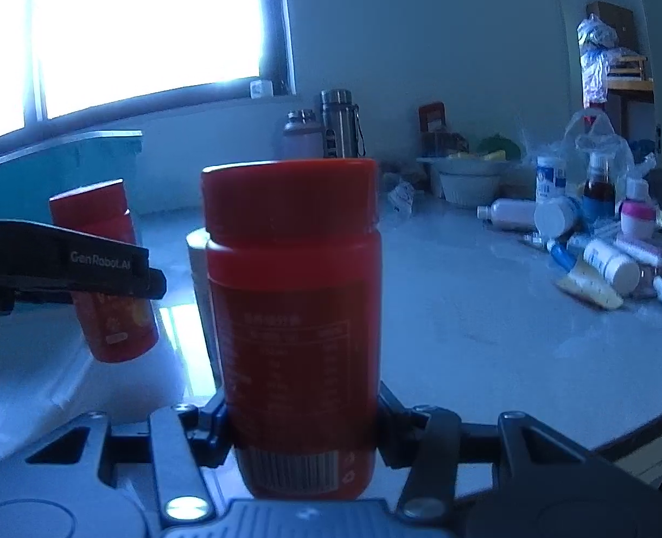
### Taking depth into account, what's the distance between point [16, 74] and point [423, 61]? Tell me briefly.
Approximately 106.9 cm.

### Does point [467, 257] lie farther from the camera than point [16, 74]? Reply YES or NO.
NO

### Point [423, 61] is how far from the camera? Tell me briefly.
Roughly 84.4 cm.

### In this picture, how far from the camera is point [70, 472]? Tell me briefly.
Roughly 5.6 cm from the viewpoint.

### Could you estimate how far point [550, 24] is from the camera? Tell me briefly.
Roughly 85.4 cm from the viewpoint.

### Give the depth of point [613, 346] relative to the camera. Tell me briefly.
Roughly 24.0 cm.

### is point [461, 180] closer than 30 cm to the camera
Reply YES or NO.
NO

